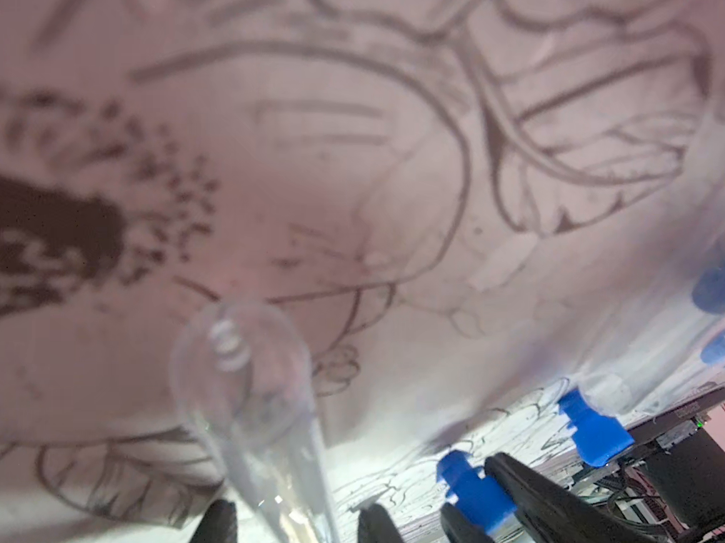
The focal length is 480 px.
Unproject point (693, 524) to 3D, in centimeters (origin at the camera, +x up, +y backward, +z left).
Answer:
(-19.3, -43.5, -26.5)

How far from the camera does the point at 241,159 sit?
0.037m

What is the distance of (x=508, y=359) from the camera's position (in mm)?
112

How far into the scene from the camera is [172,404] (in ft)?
0.190

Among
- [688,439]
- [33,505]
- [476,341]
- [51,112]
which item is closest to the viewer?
[51,112]

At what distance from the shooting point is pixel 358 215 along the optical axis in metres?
0.049

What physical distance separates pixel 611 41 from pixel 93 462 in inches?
2.92

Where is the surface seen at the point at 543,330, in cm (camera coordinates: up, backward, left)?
(-1.2, -10.8, -3.7)

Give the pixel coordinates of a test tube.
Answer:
(246,403)

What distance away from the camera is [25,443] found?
49mm

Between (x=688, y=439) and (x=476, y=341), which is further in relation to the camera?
(x=688, y=439)

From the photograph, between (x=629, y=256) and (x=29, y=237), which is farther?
(x=629, y=256)

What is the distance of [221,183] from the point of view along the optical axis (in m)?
0.038

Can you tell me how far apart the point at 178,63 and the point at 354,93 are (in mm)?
14

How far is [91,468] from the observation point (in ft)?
0.198

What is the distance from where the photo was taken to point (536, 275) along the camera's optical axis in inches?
3.25

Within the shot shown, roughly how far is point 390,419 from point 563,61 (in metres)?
0.076
